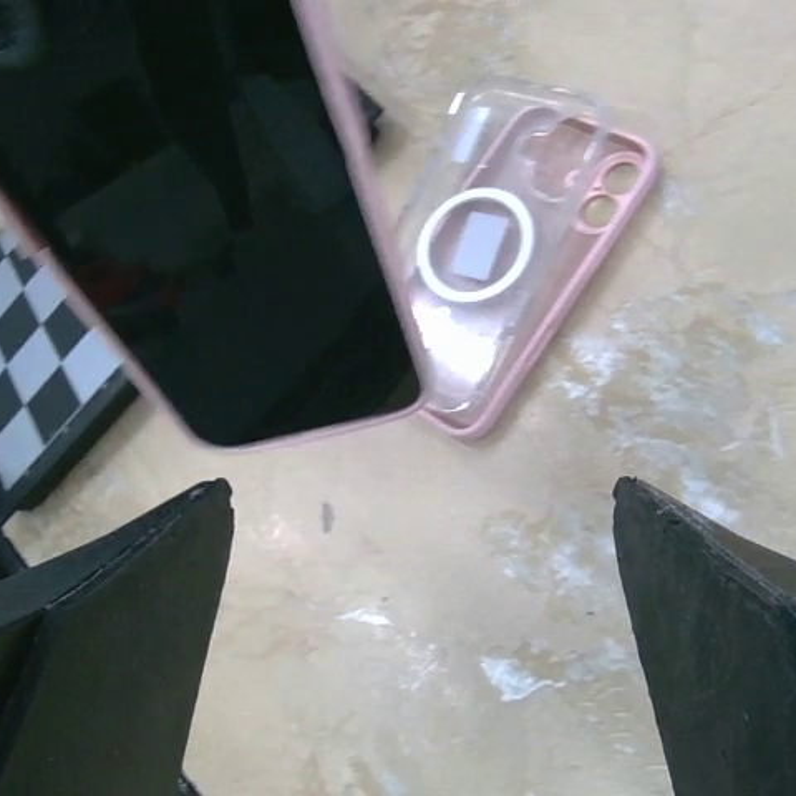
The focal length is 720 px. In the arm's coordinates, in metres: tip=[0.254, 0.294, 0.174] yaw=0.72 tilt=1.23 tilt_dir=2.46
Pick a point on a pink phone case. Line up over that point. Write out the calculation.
Pink phone case: at (330, 83)
Where the gripper would land: (593, 607)
Offset right in the picture ≈ 0.005 m, after correcting for the viewing angle (in raw pixels, the point is left of the landing spot)
Offset up in the picture ≈ 0.077 m
Picture right, in the arm's axes = (cos(yaw), sin(yaw)) = (cos(0.72), sin(0.72)) = (0.752, 0.659)
Picture up, in the arm's axes = (-sin(yaw), cos(yaw)) = (-0.659, 0.752)
Move = offset right × picture right + offset up × picture up = 0.005 × (0.752, 0.659) + 0.077 × (-0.659, 0.752) = (-0.047, 0.061) m
Goal = tip + move = (0.254, 0.294) + (-0.047, 0.061) = (0.207, 0.355) m
Length of the move = √((-0.047)² + 0.061²) = 0.077 m
Lined up already (within 0.02 m)? 0.077 ≥ 0.02, so no
